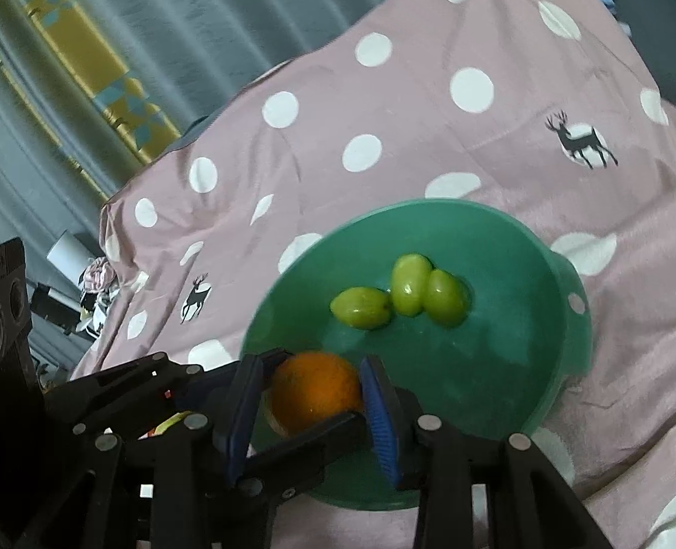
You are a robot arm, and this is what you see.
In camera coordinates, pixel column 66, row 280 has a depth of 116.0 cm.
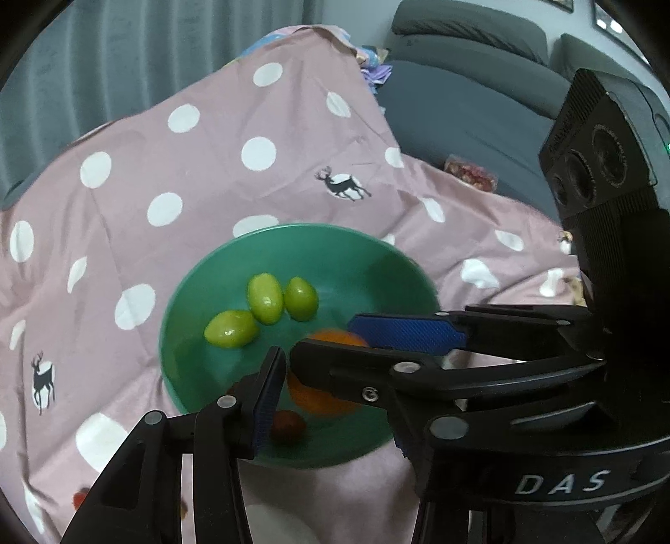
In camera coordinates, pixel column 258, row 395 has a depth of 7.8 cm.
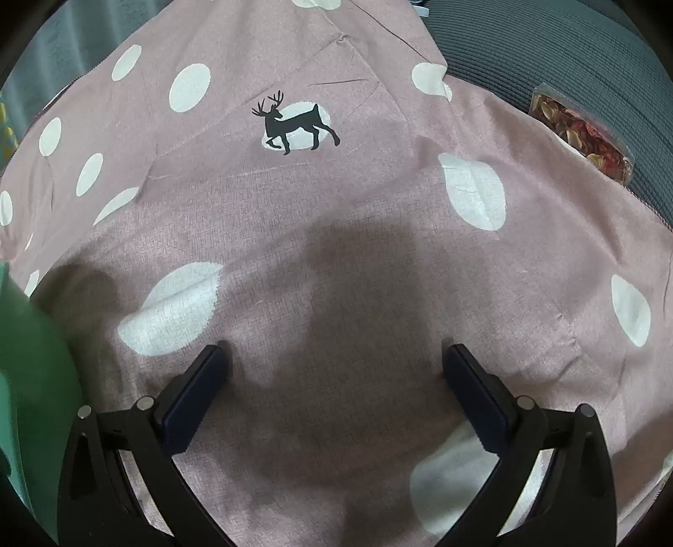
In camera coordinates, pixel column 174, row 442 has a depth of 5.6 cm.
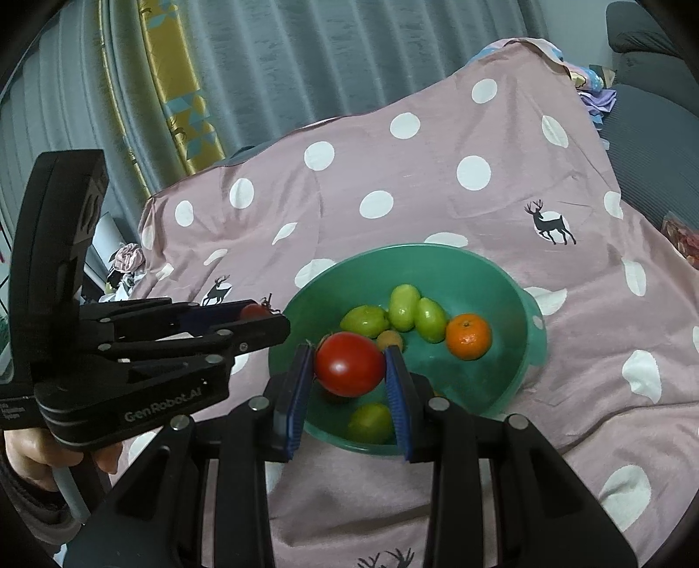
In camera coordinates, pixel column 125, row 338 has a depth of 11.2 cm.
